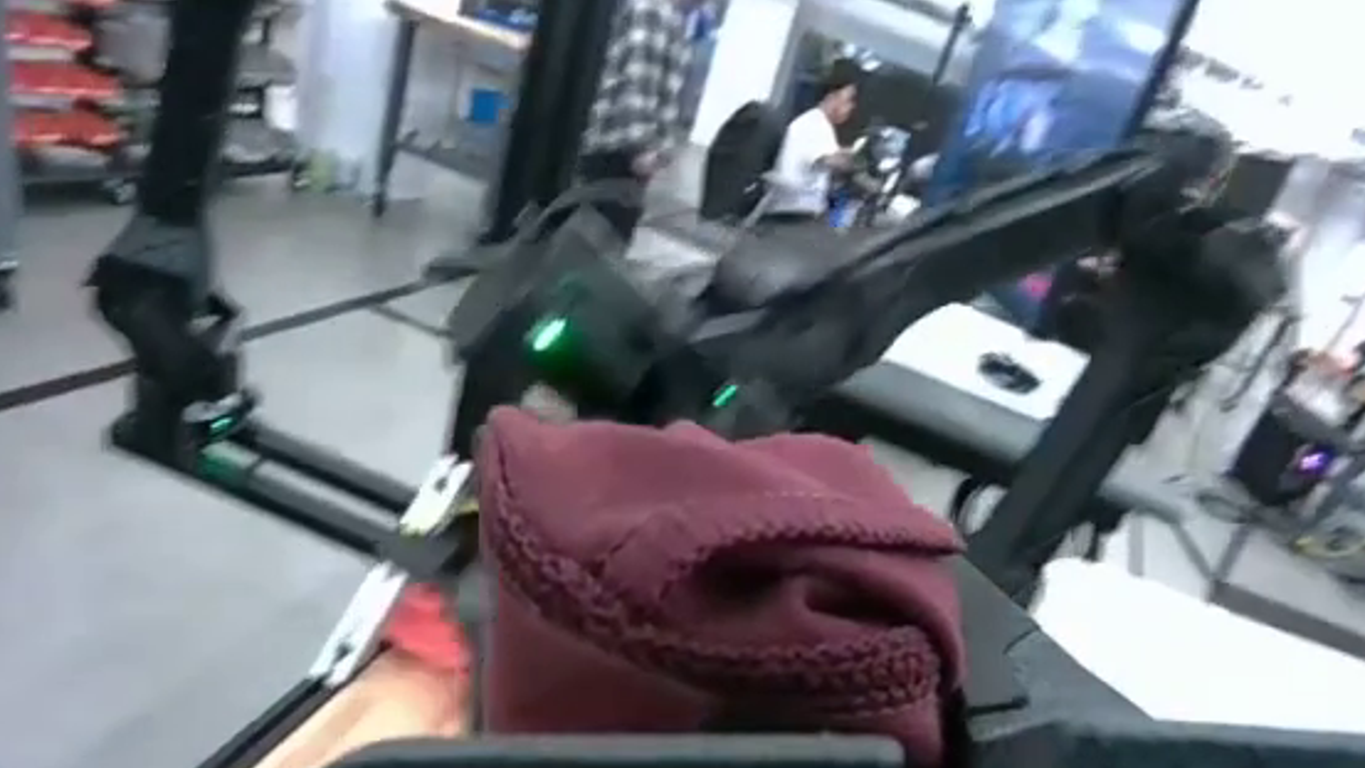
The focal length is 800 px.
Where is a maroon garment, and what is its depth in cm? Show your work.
Location: (729, 593)
Edge pixels: (487, 556), (957, 631)
Span in pixels = √((957 - 487)² + (631 - 556)²) = 476 px
Physical span ≈ 4.5 cm
Depth = focal length · physical span / span in pixels = 800 · 4.5 / 476 = 7.6 cm
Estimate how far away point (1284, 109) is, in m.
4.159
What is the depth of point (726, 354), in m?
0.329
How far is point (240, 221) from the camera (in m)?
3.220
